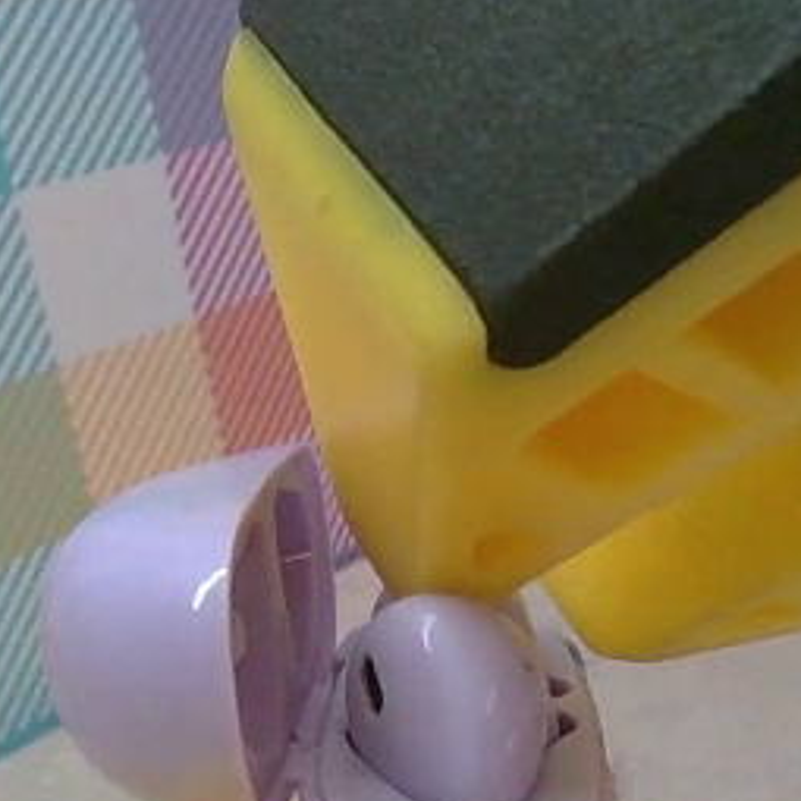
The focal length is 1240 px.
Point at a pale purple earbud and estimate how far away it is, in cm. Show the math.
Position in the image: (444, 673)
Edge pixels: (345, 709), (549, 697)
Size in pixels = √((549 − 345)² + (709 − 697)²) = 204 px
Actual size ≈ 1.3 cm
Depth = focal length × actual size / size in pixels = 1240 × 1.3 / 204 = 7.9 cm
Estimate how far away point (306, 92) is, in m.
0.071
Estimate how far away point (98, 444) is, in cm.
64.6
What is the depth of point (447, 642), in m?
0.073
